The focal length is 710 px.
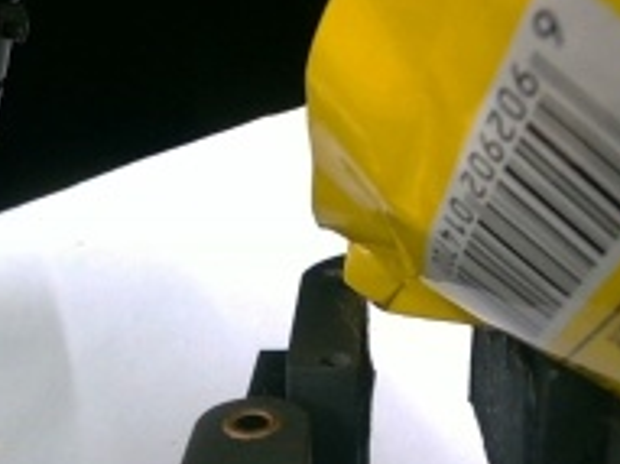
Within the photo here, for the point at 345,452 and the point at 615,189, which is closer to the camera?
the point at 615,189

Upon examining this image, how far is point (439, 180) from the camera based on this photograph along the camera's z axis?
0.07 m

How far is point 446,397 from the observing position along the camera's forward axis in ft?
0.85

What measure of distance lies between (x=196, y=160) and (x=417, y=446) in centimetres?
21.9

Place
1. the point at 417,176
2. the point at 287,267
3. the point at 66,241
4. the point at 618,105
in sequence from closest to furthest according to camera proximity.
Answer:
the point at 618,105 < the point at 417,176 < the point at 287,267 < the point at 66,241

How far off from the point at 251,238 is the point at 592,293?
290mm

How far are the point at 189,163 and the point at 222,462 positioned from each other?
34.4 centimetres

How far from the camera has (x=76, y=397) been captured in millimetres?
291

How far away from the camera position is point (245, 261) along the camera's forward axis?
1.096ft

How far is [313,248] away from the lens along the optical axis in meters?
0.33

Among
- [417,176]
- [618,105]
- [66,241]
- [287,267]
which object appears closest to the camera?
[618,105]

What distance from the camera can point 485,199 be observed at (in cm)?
6.5

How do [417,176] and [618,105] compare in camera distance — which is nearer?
[618,105]

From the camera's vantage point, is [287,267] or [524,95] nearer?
[524,95]

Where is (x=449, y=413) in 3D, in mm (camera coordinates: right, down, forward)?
(52, 67, 253)

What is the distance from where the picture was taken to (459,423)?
0.25 metres

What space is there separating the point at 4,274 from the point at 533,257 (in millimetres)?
339

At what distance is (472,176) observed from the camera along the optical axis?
6.5 cm

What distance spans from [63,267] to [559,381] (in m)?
0.31

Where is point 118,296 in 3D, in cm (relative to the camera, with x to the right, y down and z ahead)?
(-8.7, 3.0, 33.2)

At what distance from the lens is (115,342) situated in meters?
0.31

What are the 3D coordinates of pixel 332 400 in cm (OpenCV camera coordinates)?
(0.3, 2.0, 8.1)
